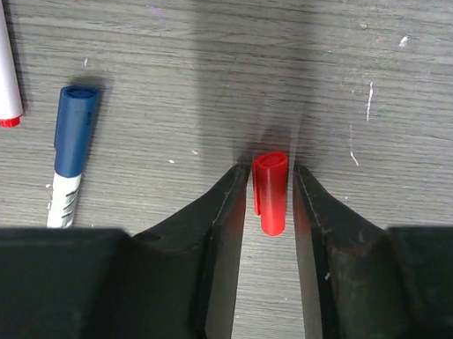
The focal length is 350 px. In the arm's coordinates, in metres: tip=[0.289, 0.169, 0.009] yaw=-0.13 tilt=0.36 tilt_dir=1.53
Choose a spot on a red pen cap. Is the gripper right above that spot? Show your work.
Red pen cap: at (270, 167)
Going straight down, the gripper lands at: (268, 173)
Offset right in the picture ≈ 0.001 m
Offset up in the picture ≈ 0.009 m
Picture right, in the arm's axes = (cos(yaw), sin(yaw)) = (cos(-0.13), sin(-0.13)) = (0.992, -0.130)
Picture up, in the arm's axes = (-sin(yaw), cos(yaw)) = (0.130, 0.992)
Move = offset right * picture right + offset up * picture up = 0.001 * (0.992, -0.130) + 0.009 * (0.130, 0.992) = (0.002, 0.009) m
Goal = tip + move = (0.289, 0.169) + (0.002, 0.009) = (0.291, 0.178) m
Distance to move = sqrt(0.002^2 + 0.009^2) = 0.009 m
Lined up (within 0.02 m)? 0.009 < 0.02, so yes
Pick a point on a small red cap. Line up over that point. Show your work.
Small red cap: at (11, 125)
Going straight down, the gripper lands at: (268, 173)
Offset right in the picture ≈ -0.099 m
Offset up in the picture ≈ 0.026 m
Picture right, in the arm's axes = (cos(yaw), sin(yaw)) = (cos(-0.13), sin(-0.13)) = (0.992, -0.130)
Picture up, in the arm's axes = (-sin(yaw), cos(yaw)) = (0.130, 0.992)
Move = offset right * picture right + offset up * picture up = -0.099 * (0.992, -0.130) + 0.026 * (0.130, 0.992) = (-0.095, 0.039) m
Goal = tip + move = (0.289, 0.169) + (-0.095, 0.039) = (0.194, 0.208) m
Distance to move = sqrt((-0.095)^2 + 0.039^2) = 0.103 m
Lined up already (within 0.02 m)? 0.103 >= 0.02, so no
